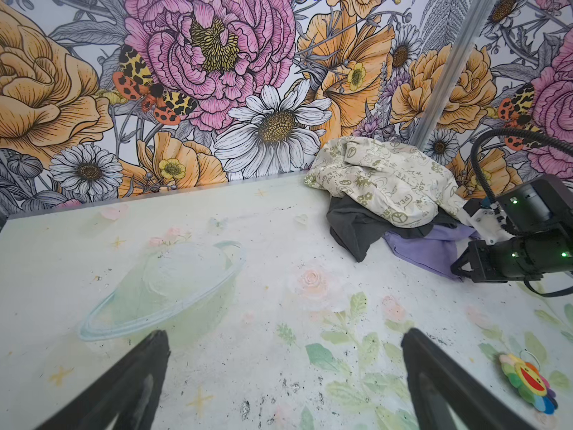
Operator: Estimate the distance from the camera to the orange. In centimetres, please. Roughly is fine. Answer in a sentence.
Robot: I can't tell, because I don't see any orange.
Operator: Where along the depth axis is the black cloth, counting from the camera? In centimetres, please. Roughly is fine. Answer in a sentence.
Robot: It's 51 cm away.
